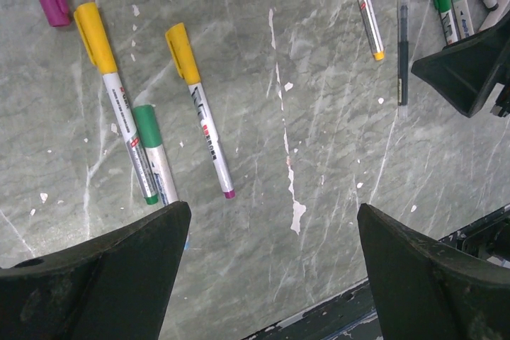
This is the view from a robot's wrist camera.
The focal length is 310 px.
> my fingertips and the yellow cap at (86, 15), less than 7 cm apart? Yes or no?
No
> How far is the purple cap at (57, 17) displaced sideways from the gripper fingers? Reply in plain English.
My estimate is 13.2 cm left.
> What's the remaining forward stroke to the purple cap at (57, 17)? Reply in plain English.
10.6 cm more.
